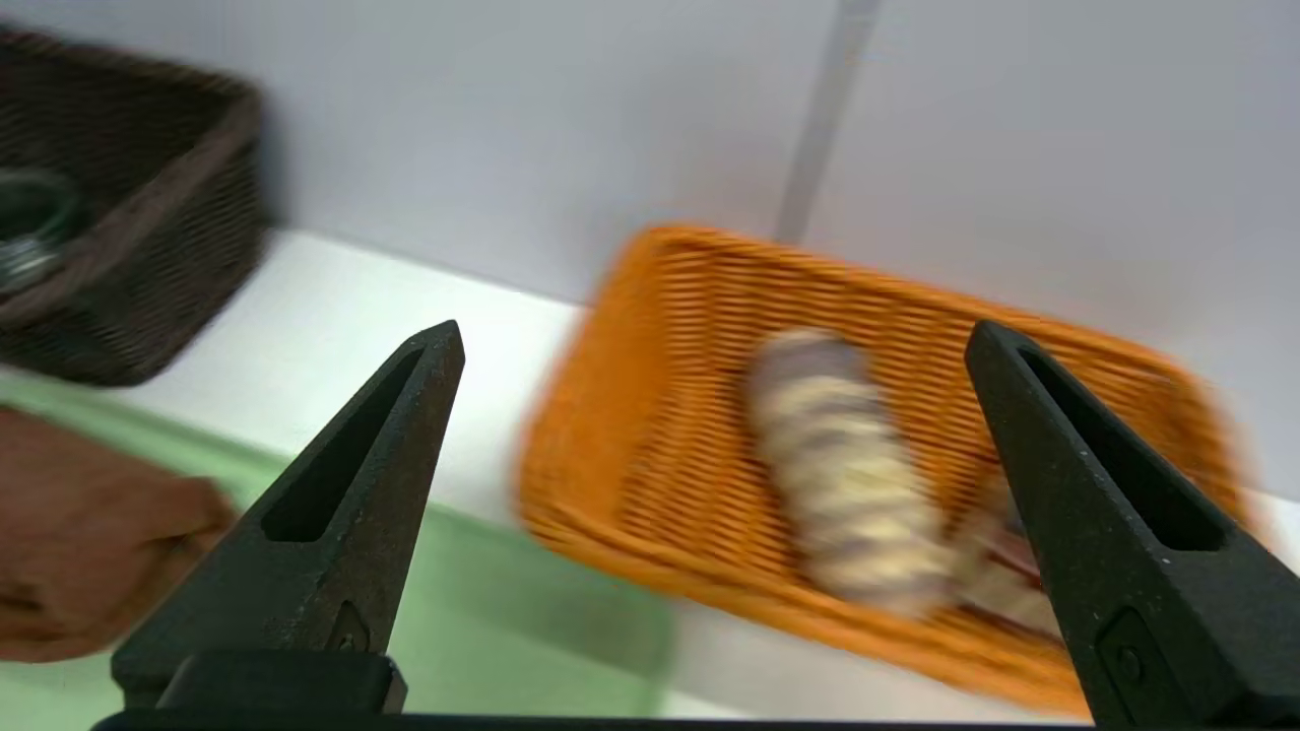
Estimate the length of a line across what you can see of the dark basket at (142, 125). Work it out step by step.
Physical size ≈ 18.8 cm
Edges: (132, 56), (132, 384)
Size in pixels = 384 − 56 = 328 px
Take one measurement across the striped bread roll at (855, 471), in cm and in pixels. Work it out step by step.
Physical size ≈ 6.2 cm
Edges: (784, 500), (906, 451)
Size in pixels = √((906 − 784)² + (500 − 451)²) = 131 px
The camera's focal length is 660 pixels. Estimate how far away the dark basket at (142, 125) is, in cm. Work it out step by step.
Depth = focal length × physical size / size in pixels = 660 × 18.8 / 328 = 37.8 cm
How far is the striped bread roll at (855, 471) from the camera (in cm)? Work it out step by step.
Depth = focal length × physical size / size in pixels = 660 × 6.2 / 131 = 31.2 cm
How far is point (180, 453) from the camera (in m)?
0.34
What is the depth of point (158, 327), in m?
0.35
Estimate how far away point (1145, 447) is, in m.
0.09
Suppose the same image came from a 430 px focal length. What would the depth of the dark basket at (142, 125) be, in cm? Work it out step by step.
Depth = focal length × physical size / size in pixels = 430 × 18.8 / 328 = 24.6 cm
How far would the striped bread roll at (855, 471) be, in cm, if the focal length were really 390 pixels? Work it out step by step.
Depth = focal length × physical size / size in pixels = 390 × 6.2 / 131 = 18.5 cm
